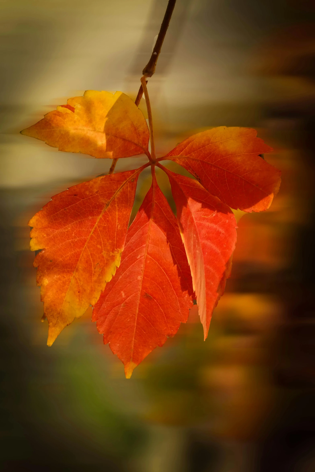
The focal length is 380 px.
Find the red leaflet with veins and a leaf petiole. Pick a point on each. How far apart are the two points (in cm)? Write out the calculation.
Red leaflet with veins: at (146, 285), depth ~ 15.3 cm
Leaf petiole: at (149, 117), depth ~ 14.8 cm
Difference in the image plane ~ 6.6 cm
Depth difference = 15.3 - 14.8 = 0.5 cm
Total distance = sqrt(difference in the image plane**2 + depth difference**2) = sqrt(6.6**2 + 0.5**2) = 6.6 cm
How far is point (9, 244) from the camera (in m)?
0.189
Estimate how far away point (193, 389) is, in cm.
20.3
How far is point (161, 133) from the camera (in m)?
0.189
